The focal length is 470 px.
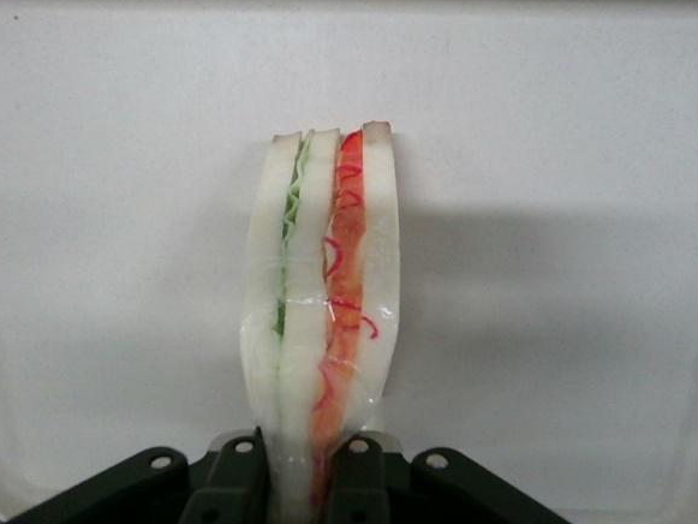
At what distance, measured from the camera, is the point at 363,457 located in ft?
0.370

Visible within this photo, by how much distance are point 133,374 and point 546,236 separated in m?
0.210

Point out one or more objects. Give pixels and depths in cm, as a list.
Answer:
- sandwich [323, 315]: 13.7 cm
- tray [588, 111]: 19.5 cm

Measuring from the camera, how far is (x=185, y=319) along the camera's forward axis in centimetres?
22.6

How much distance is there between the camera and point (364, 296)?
0.140 meters

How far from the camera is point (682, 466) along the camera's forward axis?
0.237 m

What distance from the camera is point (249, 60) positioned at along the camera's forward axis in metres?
0.195

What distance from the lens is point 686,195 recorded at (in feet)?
0.664

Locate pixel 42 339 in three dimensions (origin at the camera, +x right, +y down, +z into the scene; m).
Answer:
(-0.153, 0.039, 0.231)

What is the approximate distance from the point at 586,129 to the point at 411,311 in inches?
4.34

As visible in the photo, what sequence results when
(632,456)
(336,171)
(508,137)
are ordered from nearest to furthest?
(336,171)
(508,137)
(632,456)

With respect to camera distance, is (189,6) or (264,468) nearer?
(264,468)

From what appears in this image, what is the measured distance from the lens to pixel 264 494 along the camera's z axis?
113mm

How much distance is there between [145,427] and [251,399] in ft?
0.479

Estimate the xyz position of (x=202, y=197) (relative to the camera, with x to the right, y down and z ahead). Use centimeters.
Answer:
(-6.6, -2.9, 21.0)

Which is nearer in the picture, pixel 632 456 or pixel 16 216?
pixel 16 216

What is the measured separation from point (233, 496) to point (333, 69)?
0.164 meters

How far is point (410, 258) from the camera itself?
214mm
